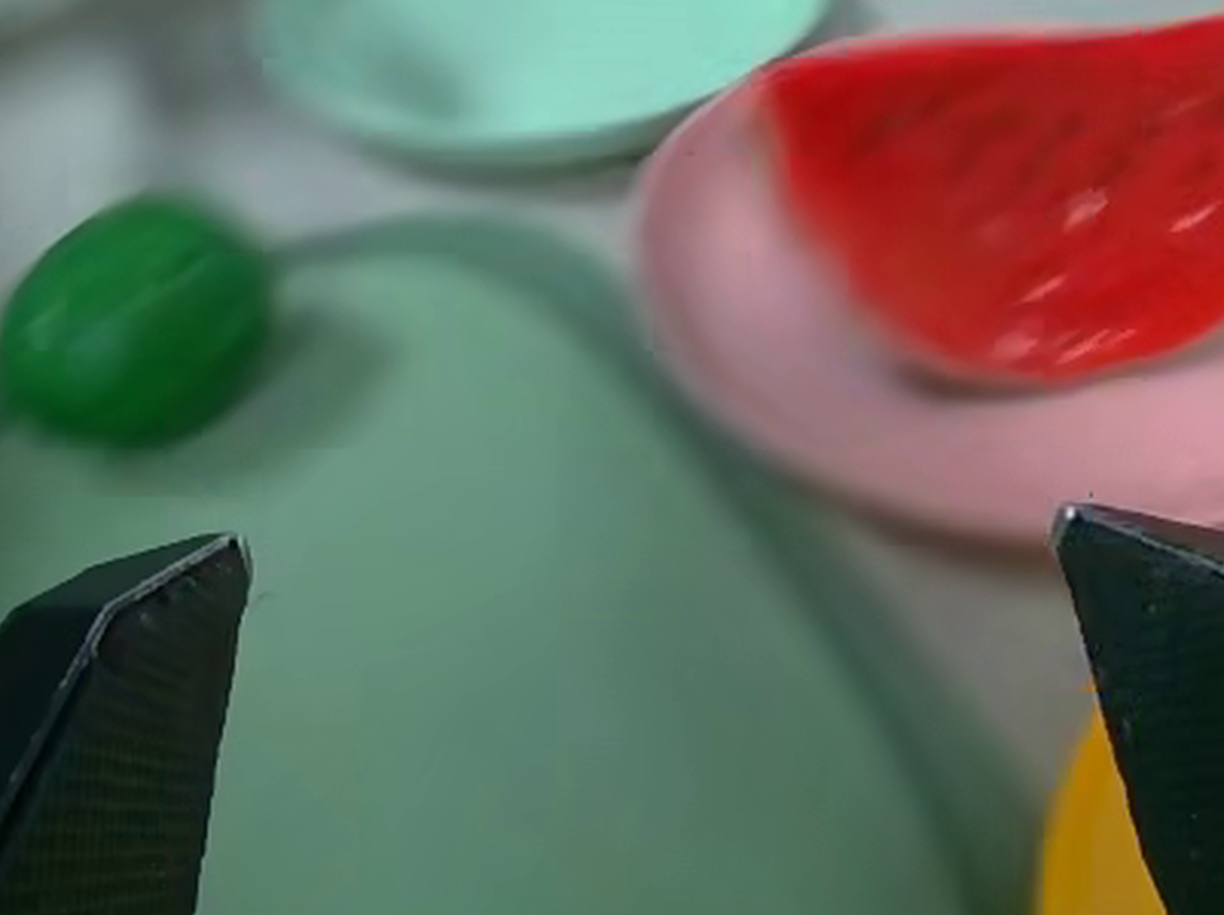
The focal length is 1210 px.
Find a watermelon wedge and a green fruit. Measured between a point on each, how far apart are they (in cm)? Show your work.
Watermelon wedge: pixel (1039, 208), depth ≈ 26.4 cm
Green fruit: pixel (132, 330), depth ≈ 26.6 cm
Offset in the image plane ≈ 20.2 cm
Depth offset = 26.6 - 26.4 = 0.2 cm
Total distance = √(offset in the image plane² + depth offset²) = √(20.2² + 0.2²) = 20.2 cm
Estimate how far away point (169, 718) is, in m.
0.081
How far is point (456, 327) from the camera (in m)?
0.316
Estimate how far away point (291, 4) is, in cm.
42.1
